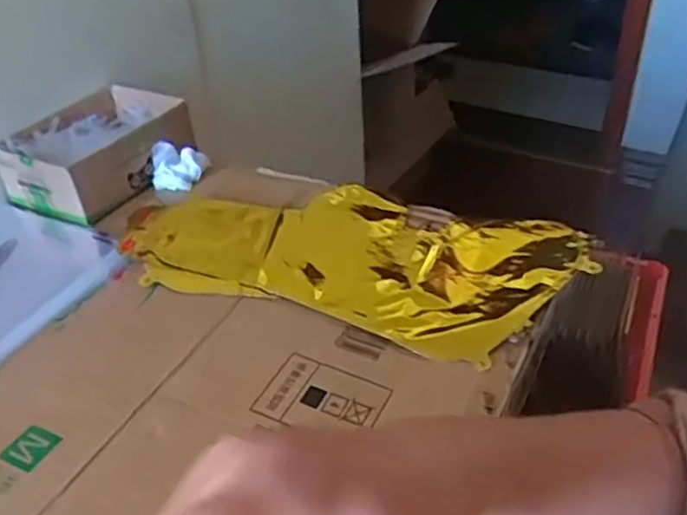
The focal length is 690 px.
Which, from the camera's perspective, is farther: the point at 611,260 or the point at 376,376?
the point at 611,260

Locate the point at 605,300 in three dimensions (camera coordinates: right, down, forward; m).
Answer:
(0.358, 0.059, 0.947)

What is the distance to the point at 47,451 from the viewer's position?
50.6 centimetres

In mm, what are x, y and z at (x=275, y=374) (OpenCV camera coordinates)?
(-55, 94, 559)

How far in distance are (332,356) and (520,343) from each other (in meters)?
0.158

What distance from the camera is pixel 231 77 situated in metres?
1.694

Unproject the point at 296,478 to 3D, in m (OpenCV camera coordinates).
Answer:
(-0.013, 0.059, 0.187)

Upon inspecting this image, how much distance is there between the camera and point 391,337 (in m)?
0.587

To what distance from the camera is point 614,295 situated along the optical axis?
3.179 feet

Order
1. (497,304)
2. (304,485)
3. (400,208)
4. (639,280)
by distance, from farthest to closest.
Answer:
(639,280) > (400,208) > (497,304) > (304,485)

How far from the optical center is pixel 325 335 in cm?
58.5

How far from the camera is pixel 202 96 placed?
1.648 metres

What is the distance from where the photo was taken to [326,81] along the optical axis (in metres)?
1.712

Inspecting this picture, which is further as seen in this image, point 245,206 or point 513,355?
point 245,206

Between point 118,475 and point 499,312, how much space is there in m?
0.334

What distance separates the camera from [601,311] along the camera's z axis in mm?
935

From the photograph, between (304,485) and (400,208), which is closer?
(304,485)

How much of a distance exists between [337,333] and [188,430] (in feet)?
0.472

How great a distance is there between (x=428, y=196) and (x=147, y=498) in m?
2.385

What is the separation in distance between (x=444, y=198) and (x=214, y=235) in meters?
2.177

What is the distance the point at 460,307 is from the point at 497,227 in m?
0.116

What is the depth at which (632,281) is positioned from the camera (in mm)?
1007

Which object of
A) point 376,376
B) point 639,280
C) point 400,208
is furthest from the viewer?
point 639,280
